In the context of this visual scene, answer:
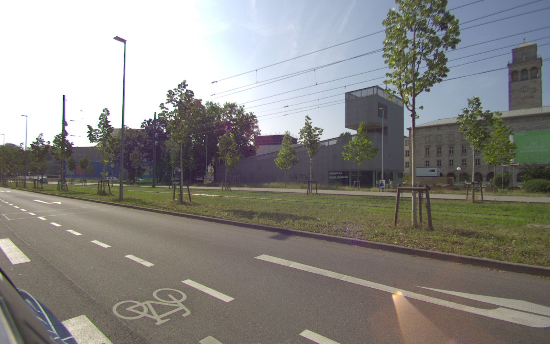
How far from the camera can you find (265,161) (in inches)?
2058

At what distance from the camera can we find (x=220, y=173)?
62106 mm

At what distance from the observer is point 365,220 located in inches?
320

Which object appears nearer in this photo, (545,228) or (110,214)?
(545,228)

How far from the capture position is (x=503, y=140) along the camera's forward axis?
25668 mm

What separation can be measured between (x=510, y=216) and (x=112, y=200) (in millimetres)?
18127

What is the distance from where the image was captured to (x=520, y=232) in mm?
6060

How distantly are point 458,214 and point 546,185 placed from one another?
119ft

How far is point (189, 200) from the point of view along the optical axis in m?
16.4

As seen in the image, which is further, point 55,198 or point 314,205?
point 55,198

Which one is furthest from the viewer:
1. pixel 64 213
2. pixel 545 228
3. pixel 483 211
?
pixel 64 213

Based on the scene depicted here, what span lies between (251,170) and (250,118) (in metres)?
22.3

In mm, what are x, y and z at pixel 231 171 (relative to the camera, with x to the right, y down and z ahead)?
(-6758, 99, 49346)

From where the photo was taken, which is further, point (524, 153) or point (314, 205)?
point (524, 153)

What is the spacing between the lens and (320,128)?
21.0 m

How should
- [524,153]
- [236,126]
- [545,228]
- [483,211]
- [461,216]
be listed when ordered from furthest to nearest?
[236,126] → [524,153] → [483,211] → [461,216] → [545,228]

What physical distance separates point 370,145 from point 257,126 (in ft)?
153

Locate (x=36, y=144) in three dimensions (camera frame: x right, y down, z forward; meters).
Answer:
(-26.76, -2.89, 32.67)

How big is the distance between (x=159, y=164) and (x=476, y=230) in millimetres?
71967

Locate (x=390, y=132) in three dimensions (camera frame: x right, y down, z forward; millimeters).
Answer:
(16907, -5324, 40456)

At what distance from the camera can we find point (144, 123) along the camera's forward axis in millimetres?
69952

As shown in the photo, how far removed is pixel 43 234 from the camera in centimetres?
732

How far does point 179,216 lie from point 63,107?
28.8 meters
